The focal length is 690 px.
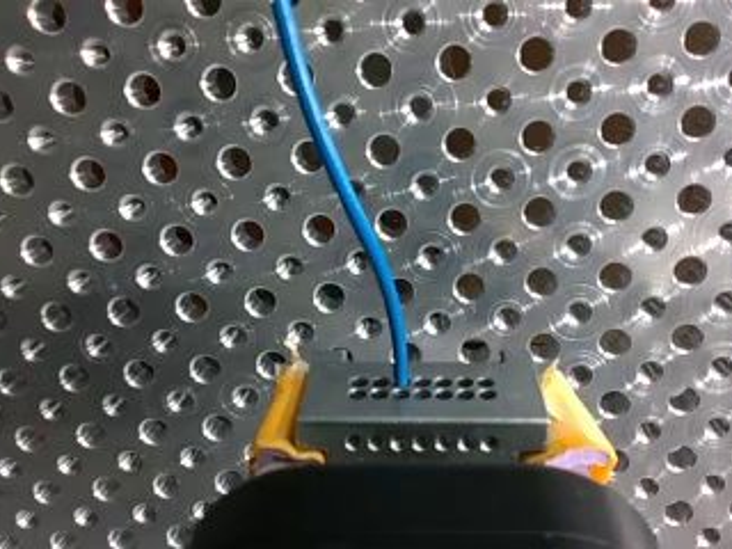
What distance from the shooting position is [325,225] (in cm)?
19.6

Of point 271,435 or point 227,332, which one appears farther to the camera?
point 227,332

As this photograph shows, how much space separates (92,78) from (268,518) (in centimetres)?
14.0

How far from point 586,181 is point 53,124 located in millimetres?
141

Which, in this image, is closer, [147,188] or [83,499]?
[147,188]

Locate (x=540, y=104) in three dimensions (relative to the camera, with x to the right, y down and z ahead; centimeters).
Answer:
(4.5, -4.3, 17.4)

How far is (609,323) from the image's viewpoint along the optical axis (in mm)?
192

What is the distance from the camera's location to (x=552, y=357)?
7.76 inches

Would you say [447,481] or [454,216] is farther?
[454,216]

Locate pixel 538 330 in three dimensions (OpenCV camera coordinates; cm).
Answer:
(5.0, 1.6, 19.5)

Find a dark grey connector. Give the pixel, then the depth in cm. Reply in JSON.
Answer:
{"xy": [424, 426], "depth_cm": 11.8}

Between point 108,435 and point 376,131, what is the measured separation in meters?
0.126

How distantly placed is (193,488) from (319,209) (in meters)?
0.102

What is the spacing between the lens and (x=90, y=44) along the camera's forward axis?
0.182 meters

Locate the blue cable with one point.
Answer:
(341, 193)

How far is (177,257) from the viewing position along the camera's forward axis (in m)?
0.198

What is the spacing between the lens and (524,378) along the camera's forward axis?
0.127 meters

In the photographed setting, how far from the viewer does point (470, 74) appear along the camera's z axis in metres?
0.174

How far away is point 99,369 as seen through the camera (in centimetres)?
21.2
